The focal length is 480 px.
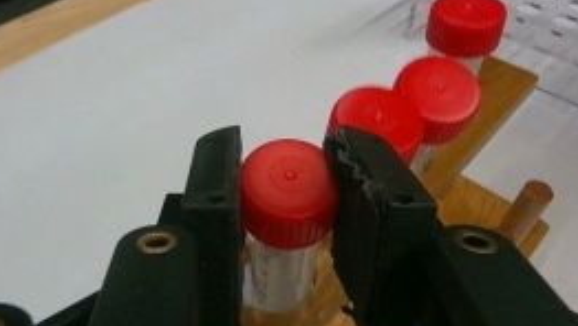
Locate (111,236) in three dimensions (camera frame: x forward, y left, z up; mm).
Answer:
(239, 91, -38)

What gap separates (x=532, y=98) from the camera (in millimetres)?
320

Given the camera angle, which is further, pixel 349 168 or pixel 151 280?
pixel 349 168

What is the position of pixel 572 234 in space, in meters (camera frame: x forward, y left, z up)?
(0.250, -0.139, -0.035)

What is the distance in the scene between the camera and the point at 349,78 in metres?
0.331

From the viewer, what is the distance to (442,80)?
4.16 inches

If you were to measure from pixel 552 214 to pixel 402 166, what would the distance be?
0.698ft

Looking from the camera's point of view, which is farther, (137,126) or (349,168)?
(137,126)

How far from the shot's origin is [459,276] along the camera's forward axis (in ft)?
0.213

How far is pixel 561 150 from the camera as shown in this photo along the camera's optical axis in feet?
0.951

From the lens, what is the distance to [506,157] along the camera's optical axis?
28.5cm

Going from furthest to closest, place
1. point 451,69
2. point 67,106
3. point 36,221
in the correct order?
point 67,106 → point 36,221 → point 451,69

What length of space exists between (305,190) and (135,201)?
19.1cm

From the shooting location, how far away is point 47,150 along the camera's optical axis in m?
0.277

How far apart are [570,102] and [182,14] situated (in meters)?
0.282

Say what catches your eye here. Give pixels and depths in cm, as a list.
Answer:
- end tube (287, 201): 8.2 cm
- rack (493, 91): 18.9 cm

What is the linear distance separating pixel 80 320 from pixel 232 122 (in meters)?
0.237

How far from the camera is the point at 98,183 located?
26.2 centimetres
